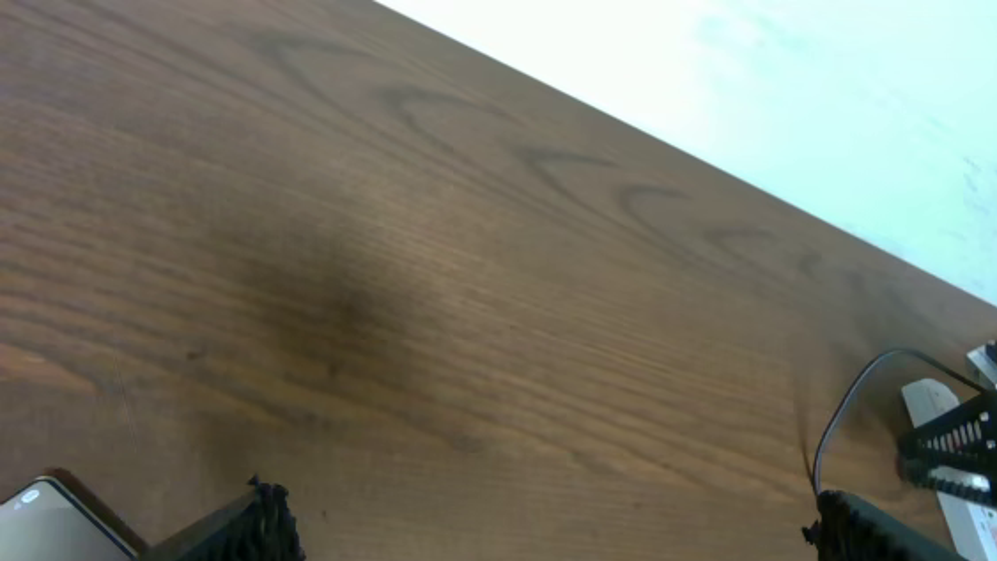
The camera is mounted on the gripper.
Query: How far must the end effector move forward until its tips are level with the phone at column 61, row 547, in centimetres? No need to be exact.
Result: 8 cm
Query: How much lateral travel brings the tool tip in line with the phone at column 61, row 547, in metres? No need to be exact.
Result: Left 0.19 m
